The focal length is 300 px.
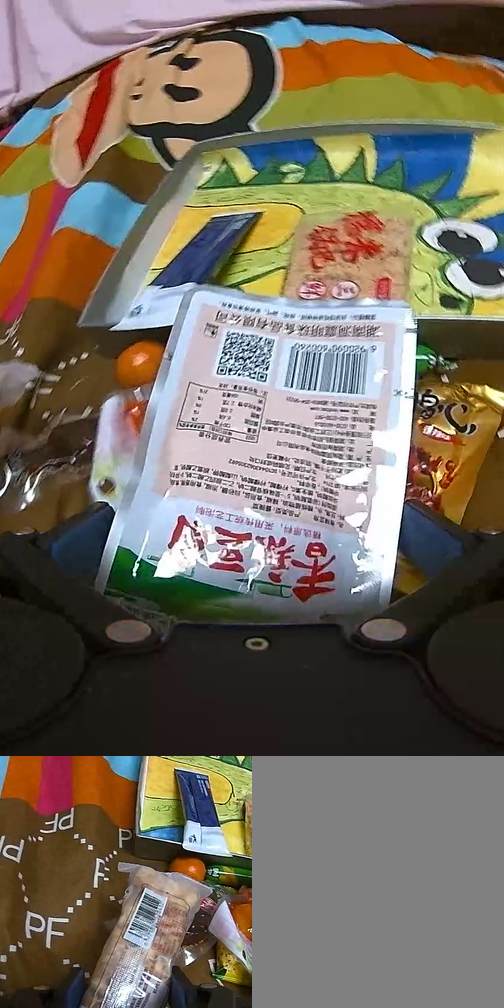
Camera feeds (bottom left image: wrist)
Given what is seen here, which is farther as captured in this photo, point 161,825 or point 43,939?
point 161,825

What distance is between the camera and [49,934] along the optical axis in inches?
8.09

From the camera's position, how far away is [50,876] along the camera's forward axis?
232 millimetres

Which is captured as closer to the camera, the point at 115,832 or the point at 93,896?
the point at 93,896

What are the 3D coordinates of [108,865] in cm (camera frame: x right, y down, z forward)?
(-1.5, -1.5, 26.2)

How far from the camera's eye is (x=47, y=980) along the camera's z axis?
6.77 inches

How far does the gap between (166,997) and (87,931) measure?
3.81 inches

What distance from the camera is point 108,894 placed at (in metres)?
0.243

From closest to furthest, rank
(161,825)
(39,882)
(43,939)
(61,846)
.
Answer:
1. (43,939)
2. (39,882)
3. (61,846)
4. (161,825)

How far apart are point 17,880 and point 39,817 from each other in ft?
0.286

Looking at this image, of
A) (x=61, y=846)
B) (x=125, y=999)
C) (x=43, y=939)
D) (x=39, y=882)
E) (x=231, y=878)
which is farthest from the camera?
(x=231, y=878)

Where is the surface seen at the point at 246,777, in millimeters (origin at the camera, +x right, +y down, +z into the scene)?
(171, -152, 385)

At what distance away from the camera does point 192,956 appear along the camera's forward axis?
204 mm

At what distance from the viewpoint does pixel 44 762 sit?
0.313 m

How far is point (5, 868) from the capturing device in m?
0.206

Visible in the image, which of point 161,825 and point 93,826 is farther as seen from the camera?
point 161,825

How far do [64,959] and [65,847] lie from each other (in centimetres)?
10.2

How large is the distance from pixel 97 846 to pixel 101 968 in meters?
0.140

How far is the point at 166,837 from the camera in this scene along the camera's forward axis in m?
0.308

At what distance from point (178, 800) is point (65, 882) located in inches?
7.10

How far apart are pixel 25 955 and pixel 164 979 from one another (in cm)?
9.2

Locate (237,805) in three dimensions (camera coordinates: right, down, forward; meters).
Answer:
(0.140, -0.098, 0.351)

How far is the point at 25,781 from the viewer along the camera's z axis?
28.7 centimetres
